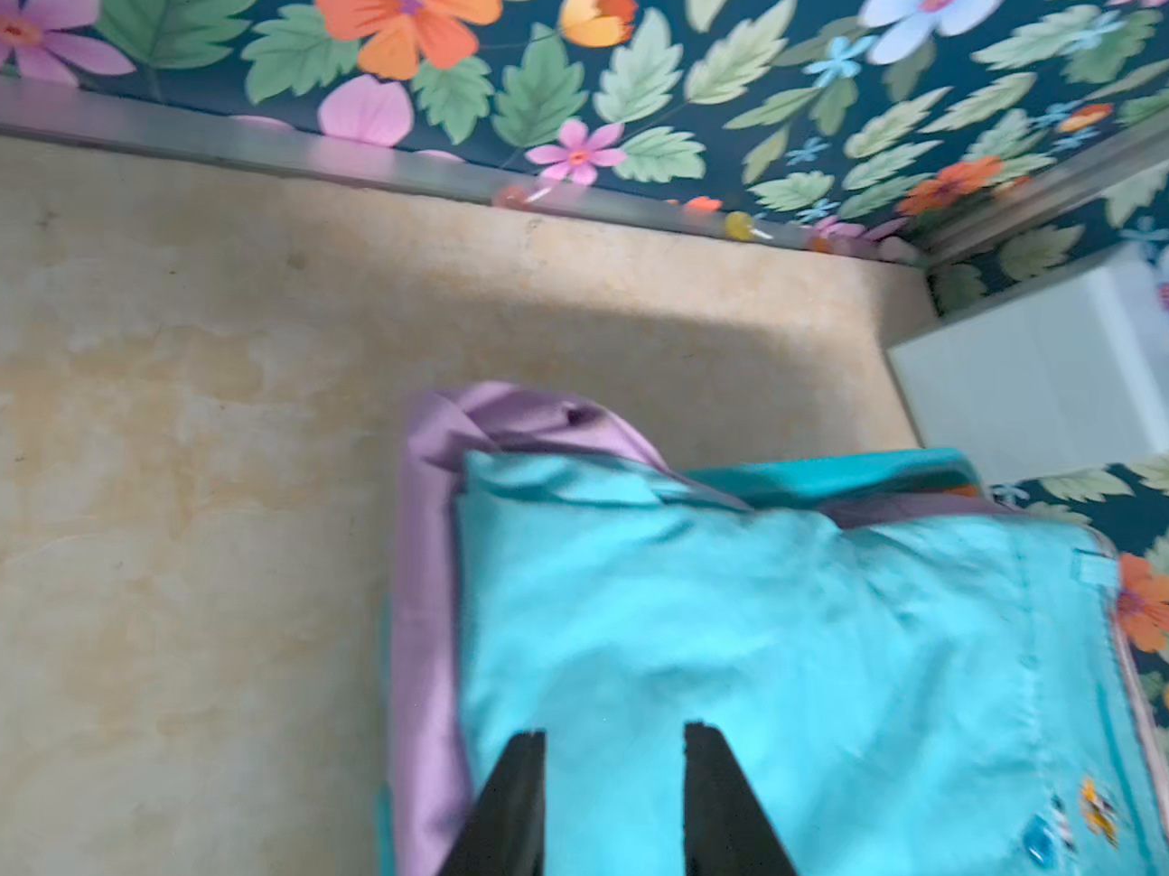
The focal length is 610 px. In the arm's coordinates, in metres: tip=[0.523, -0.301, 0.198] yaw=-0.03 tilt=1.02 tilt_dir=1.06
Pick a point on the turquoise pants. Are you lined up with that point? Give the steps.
Turquoise pants: pixel (771, 667)
Spot straight below the gripper: (469, 730)
Error right in the image ≈ 0.093 m
Error up in the image ≈ 0.013 m
Image right, in the arm's axes = (cos(yaw), sin(yaw)) = (cos(-0.03), sin(-0.03)) = (1.000, -0.030)
Image up, in the arm's axes = (-sin(yaw), cos(yaw)) = (0.030, 1.000)
Move = error right * image right + error up * image up = 0.093 * (1.000, -0.030) + 0.013 * (0.030, 1.000) = (0.093, 0.010) m
New position = tip + move = (0.523, -0.301) + (0.093, 0.010) = (0.616, -0.291) m
Distance to move = sqrt(0.093^2 + 0.010^2) = 0.094 m
Lined up (within 0.02 m)? 0.094 >= 0.02, so no
